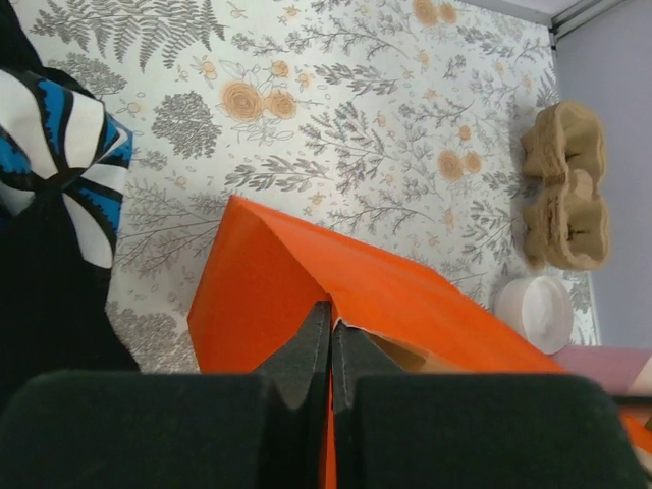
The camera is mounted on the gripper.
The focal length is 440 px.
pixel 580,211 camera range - 566 millimetres
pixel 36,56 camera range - 285 millimetres
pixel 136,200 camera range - 369 millimetres
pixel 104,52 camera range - 374 millimetres
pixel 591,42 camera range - 681 millimetres
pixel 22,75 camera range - 251 millimetres
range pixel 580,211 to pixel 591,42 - 314 millimetres
